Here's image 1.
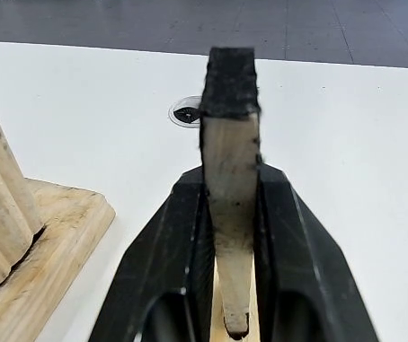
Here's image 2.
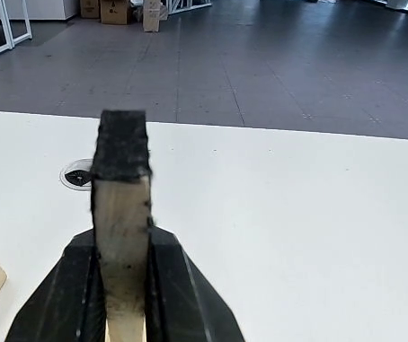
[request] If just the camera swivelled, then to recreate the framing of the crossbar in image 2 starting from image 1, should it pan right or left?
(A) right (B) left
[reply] (A)
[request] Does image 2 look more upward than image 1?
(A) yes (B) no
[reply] (A)
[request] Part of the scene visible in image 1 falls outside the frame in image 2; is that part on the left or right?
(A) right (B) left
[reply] (B)
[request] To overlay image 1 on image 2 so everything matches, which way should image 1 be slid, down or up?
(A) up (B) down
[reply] (B)
